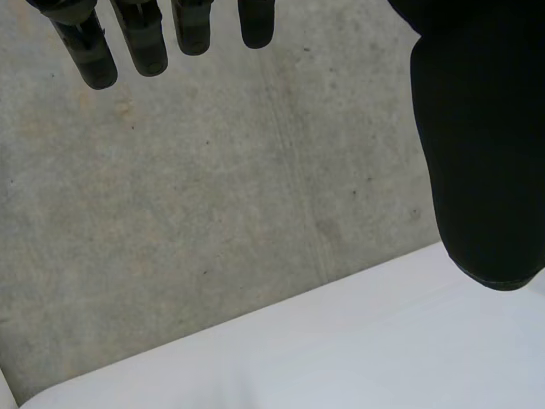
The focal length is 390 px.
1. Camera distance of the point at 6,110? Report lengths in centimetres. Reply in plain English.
The z-distance from the camera to the point at 6,110 is 60.8 cm.
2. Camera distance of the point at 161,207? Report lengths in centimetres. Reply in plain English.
The z-distance from the camera to the point at 161,207 is 67.6 cm.
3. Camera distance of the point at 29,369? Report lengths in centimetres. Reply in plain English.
The z-distance from the camera to the point at 29,369 is 66.9 cm.
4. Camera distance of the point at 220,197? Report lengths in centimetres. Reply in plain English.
The z-distance from the camera to the point at 220,197 is 69.4 cm.
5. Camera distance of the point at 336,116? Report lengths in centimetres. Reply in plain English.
The z-distance from the camera to the point at 336,116 is 71.8 cm.
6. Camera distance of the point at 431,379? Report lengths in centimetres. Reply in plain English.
The z-distance from the camera to the point at 431,379 is 43.3 cm.
